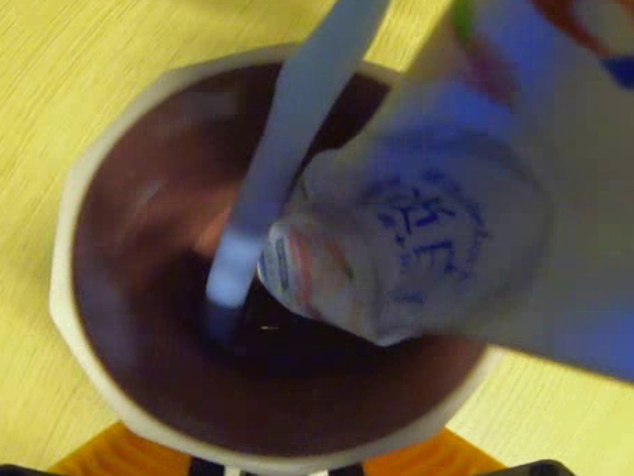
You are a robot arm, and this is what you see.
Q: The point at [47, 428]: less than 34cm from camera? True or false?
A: True.
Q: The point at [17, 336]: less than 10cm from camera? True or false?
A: False.
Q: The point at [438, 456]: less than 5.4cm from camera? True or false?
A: False.
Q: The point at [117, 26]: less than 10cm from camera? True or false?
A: False.
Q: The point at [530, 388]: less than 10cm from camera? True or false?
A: False.
